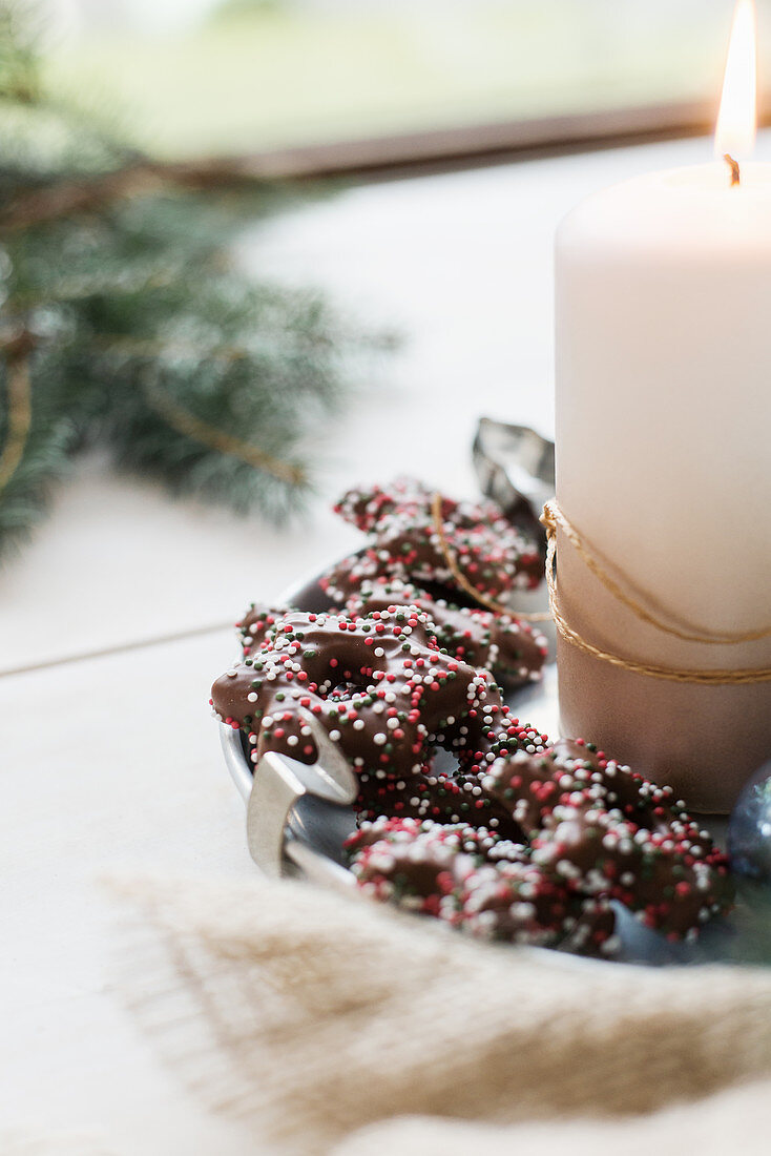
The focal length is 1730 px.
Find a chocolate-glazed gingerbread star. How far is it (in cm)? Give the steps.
Location: (353, 690)
Edge pixels: (214, 683), (498, 697)
Span in the image = sqrt((498 - 214)^2 + (697 - 683)^2) = 284 px
True span ≈ 7.0 cm
Distance from the camera = focal length * true span / span in the image = 1730 * 7.0 / 284 = 42.6 cm
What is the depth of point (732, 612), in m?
0.419
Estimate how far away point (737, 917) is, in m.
0.389
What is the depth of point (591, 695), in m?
0.446
